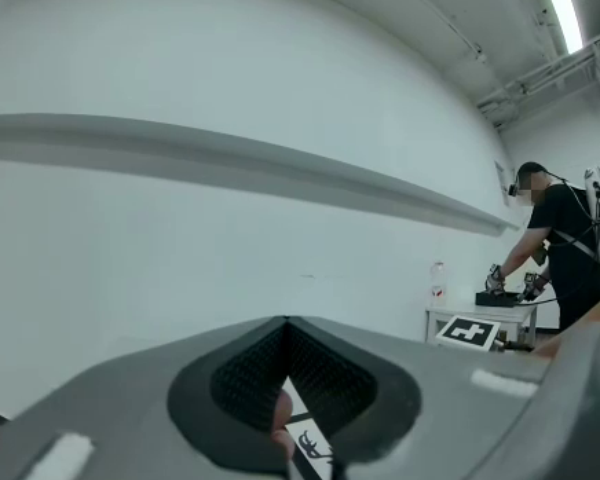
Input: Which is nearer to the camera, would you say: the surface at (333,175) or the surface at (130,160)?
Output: Of the surface at (333,175) and the surface at (130,160), the one in front from the camera's view is the surface at (130,160).
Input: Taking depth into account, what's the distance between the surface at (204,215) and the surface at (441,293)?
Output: Measured point to point, the surface at (204,215) and the surface at (441,293) are 138.1 centimetres apart.
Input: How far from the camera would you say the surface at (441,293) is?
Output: From the lens, the surface at (441,293) is about 117.3 centimetres away.
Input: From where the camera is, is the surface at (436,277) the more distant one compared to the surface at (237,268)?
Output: yes
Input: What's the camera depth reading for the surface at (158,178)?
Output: From where the picture was taken, the surface at (158,178) is about 64.5 centimetres away.
